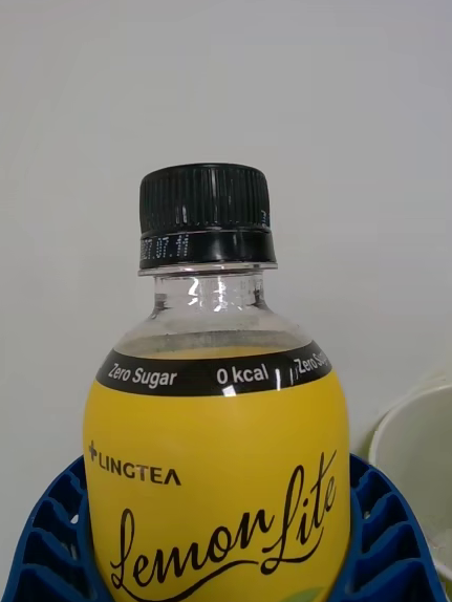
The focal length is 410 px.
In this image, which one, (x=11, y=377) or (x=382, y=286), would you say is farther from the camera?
(x=382, y=286)

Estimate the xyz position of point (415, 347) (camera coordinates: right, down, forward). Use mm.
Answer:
(188, 46, 405)

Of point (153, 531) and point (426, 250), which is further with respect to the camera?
point (426, 250)

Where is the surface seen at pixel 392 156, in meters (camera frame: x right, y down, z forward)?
(0.139, -0.120, 0.347)

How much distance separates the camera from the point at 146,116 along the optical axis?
0.260m

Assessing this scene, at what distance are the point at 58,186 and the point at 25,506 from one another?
0.206 metres

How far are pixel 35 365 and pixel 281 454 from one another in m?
0.212

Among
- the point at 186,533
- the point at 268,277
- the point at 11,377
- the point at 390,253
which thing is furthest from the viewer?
the point at 390,253

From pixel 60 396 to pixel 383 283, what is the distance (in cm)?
27.7

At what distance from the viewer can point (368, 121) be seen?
1.085ft

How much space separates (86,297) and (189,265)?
179 millimetres

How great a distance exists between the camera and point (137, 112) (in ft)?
0.847

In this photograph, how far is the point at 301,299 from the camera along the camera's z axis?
0.329 m

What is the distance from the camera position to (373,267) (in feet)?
1.169

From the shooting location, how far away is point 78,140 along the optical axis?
24.7 cm

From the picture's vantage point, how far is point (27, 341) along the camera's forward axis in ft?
0.806

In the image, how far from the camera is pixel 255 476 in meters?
0.075

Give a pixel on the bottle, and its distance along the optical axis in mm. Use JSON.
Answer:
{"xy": [217, 482], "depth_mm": 74}
